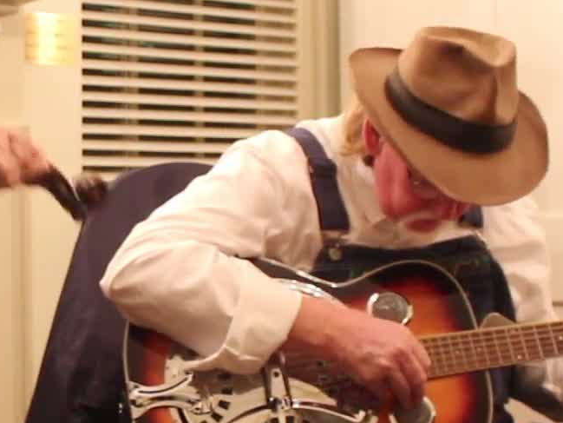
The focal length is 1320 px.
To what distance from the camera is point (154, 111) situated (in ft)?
11.0

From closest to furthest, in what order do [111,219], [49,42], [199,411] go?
1. [199,411]
2. [111,219]
3. [49,42]

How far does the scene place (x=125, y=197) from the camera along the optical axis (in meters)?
1.99

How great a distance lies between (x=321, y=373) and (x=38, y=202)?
1.39 m

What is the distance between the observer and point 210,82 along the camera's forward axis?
3492 mm

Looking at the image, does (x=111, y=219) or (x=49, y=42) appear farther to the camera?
(x=49, y=42)

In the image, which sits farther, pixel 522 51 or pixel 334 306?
pixel 522 51

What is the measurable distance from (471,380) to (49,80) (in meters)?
1.58

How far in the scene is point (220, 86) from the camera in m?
3.49

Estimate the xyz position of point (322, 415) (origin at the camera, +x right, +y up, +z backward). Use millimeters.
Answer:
(49, -248, -1619)

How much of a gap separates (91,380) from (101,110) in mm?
1515

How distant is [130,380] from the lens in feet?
5.30

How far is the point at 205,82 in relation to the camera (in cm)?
348

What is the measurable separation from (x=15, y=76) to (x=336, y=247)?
4.19ft

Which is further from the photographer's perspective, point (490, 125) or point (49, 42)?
point (49, 42)

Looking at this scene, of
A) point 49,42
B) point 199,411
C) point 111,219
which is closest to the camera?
point 199,411

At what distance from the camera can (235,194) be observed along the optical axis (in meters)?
1.74

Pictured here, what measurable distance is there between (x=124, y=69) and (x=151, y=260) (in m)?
1.69

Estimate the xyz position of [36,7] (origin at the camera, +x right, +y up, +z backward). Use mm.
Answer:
(-552, 463, -2967)

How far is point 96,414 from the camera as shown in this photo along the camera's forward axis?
68.8 inches

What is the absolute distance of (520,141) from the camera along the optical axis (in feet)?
6.05

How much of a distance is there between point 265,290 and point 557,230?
5.41ft

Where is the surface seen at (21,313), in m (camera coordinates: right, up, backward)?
(-0.56, -0.22, -2.80)
